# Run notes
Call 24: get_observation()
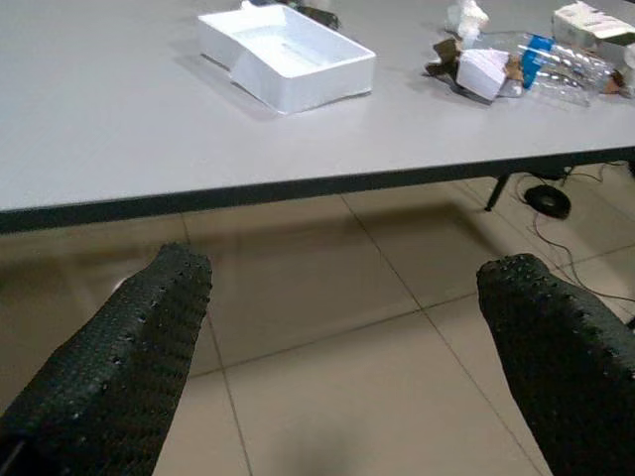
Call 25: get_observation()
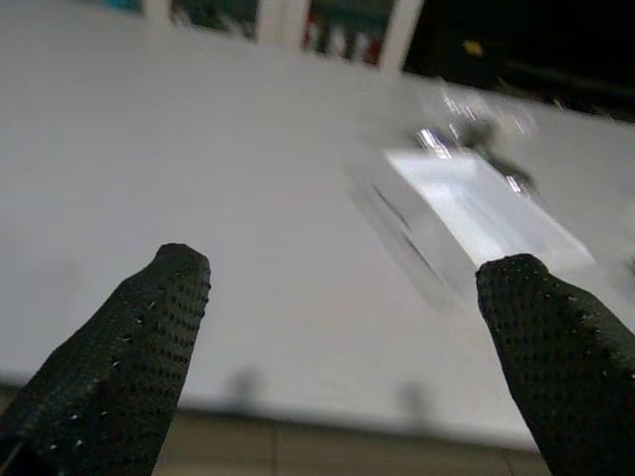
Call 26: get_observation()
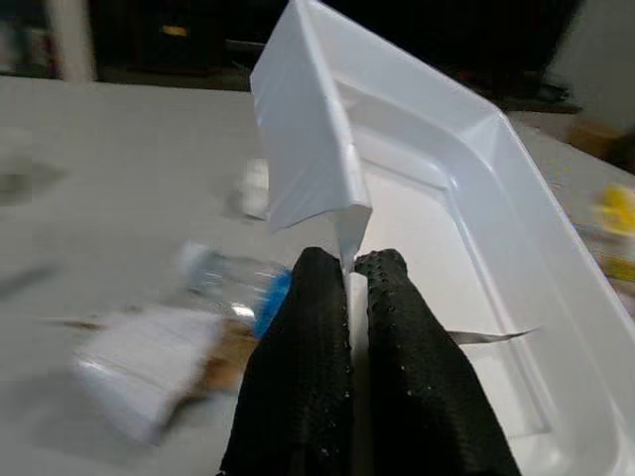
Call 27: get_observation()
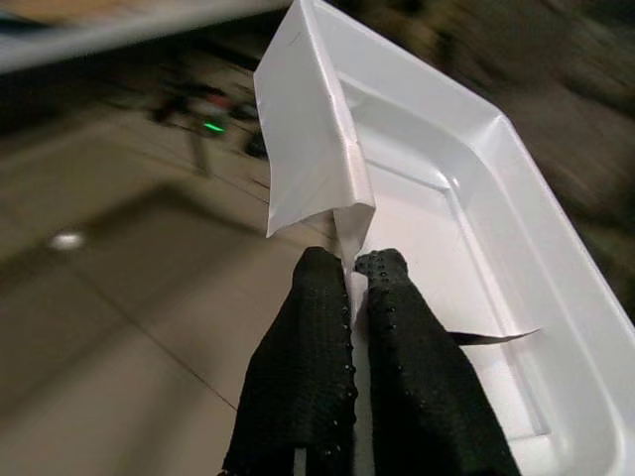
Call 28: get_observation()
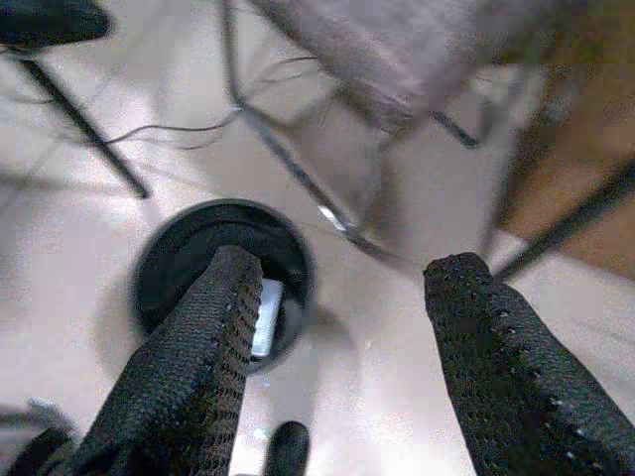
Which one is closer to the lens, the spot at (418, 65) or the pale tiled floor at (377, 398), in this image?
spot at (418, 65)
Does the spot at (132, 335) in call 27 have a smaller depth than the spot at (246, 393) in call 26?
no
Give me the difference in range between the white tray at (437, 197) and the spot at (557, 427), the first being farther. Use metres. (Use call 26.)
0.049
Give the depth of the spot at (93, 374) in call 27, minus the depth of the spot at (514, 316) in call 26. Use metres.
0.715
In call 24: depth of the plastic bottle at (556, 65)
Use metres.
0.425
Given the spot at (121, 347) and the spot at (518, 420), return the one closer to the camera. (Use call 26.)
spot at (518, 420)
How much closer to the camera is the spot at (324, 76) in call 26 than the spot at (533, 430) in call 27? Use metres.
0.042
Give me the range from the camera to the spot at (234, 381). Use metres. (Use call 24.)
0.902
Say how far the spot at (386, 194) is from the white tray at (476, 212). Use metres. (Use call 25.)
0.082
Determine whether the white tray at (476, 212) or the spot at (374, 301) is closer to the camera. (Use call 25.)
spot at (374, 301)
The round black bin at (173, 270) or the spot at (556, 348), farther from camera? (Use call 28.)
round black bin at (173, 270)
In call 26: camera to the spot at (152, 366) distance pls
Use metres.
0.196
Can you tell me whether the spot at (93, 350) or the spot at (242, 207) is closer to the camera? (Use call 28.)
spot at (242, 207)
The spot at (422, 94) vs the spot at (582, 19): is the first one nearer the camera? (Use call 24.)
yes
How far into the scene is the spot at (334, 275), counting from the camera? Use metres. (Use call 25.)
0.245
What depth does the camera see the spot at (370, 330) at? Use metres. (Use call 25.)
0.215
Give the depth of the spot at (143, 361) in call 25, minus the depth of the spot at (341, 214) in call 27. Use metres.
-0.024
